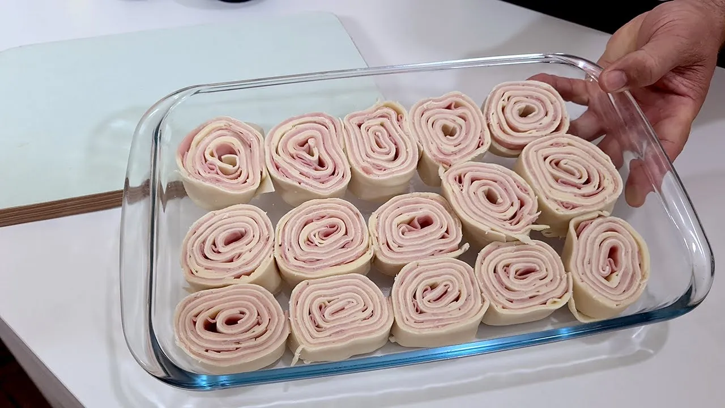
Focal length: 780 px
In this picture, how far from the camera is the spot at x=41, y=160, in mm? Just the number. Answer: 509
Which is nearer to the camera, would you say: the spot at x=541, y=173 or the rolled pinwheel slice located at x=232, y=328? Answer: rolled pinwheel slice located at x=232, y=328
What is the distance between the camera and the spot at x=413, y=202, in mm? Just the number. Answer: 476
